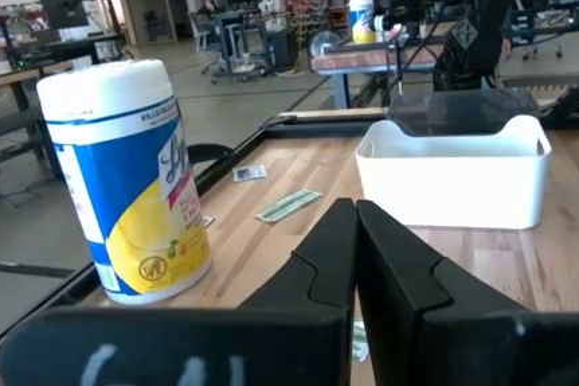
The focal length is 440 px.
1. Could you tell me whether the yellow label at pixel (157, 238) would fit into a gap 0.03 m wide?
No.
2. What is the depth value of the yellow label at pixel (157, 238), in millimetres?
380 mm.
